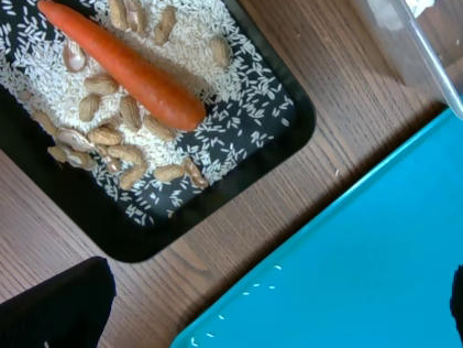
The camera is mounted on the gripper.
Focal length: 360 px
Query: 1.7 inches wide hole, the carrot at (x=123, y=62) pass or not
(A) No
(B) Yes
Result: (B)
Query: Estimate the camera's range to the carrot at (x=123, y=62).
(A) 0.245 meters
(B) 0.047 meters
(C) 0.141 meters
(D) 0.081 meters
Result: (A)
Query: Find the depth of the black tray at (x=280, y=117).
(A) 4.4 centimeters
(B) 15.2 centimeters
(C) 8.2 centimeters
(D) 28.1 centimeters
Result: (D)
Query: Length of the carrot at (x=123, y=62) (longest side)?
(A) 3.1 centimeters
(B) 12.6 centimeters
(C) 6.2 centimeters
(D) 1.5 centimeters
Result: (B)
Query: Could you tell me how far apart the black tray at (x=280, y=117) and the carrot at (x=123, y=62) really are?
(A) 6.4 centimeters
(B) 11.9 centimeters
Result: (B)
